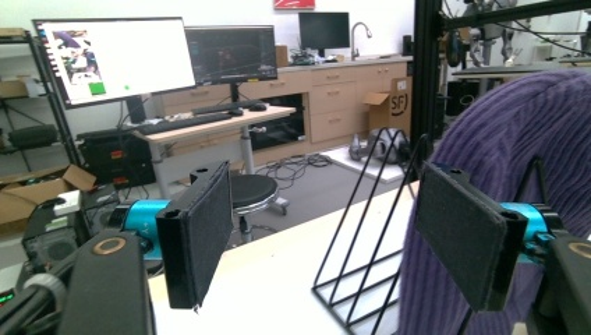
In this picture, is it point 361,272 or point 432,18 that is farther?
point 432,18

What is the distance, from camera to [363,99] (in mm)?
3227

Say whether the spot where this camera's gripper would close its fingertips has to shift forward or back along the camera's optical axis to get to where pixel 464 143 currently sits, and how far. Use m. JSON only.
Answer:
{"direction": "forward", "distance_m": 0.047}

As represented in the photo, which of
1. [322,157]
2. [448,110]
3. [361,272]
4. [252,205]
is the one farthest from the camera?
[448,110]

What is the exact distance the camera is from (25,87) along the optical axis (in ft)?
7.22

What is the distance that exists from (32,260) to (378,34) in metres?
3.76

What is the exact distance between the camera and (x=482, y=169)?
157mm

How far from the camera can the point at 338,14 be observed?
3272mm

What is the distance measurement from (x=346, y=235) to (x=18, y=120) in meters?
3.05

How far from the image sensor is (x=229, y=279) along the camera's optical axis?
0.38 meters

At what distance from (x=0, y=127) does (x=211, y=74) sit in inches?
76.22

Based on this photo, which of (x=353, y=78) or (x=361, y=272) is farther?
(x=353, y=78)

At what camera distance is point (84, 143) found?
7.714 feet

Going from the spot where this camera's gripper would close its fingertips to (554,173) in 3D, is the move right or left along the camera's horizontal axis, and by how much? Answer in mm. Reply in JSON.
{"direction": "right", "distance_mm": 137}

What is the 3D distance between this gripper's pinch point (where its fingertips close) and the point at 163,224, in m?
0.06

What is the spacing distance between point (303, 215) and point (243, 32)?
1.16 meters

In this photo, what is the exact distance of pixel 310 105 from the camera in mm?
2922

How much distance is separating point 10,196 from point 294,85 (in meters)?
2.18

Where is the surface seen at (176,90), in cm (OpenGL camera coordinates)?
(-63.8, 41.2, -161.2)

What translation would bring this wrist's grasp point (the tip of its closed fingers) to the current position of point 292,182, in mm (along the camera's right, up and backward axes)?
(-40, -111, -2308)

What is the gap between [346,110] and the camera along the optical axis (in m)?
3.15

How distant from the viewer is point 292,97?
2.87 m

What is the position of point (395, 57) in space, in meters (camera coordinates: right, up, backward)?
(1.111, 1.223, -3.378)

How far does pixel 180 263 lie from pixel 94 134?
281.6 centimetres

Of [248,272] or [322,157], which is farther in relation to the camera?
[322,157]

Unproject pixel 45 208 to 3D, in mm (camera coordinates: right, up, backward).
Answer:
(-1129, -187, -1353)

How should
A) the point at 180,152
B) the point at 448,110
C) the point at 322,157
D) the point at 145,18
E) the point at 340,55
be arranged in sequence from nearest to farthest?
the point at 145,18 → the point at 180,152 → the point at 322,157 → the point at 340,55 → the point at 448,110
